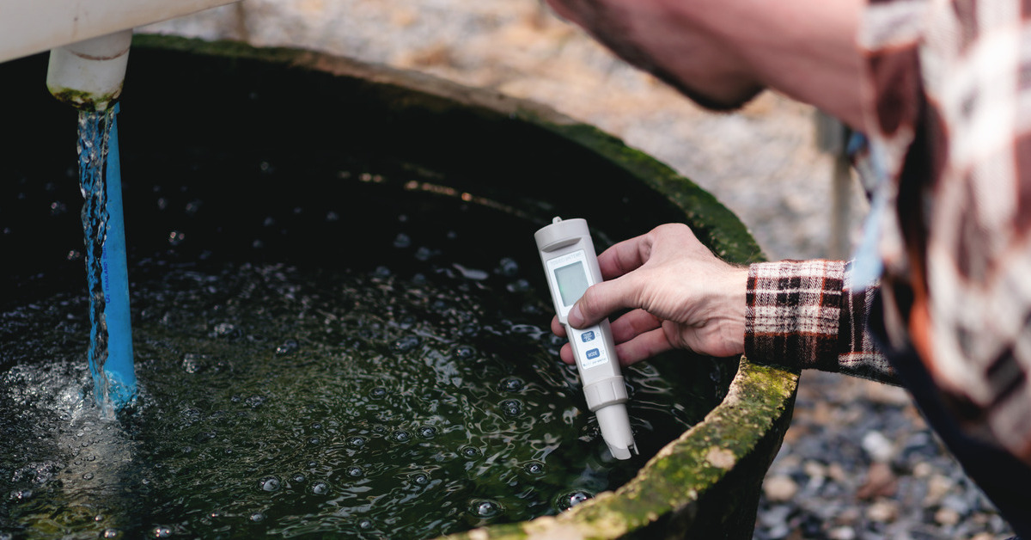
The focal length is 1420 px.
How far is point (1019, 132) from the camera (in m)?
0.637
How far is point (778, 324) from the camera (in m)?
0.944
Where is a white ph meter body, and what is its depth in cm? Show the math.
Position in the image: (593, 340)
Endpoints: (556, 217), (624, 457)
Size in pixels = sqrt((624 - 556)**2 + (457 - 217)**2) = 249 px
True size ~ 17.5 cm
Depth = focal length * true size / size in pixels = 1420 * 17.5 / 249 = 99.8 cm
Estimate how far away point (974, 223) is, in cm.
65.1
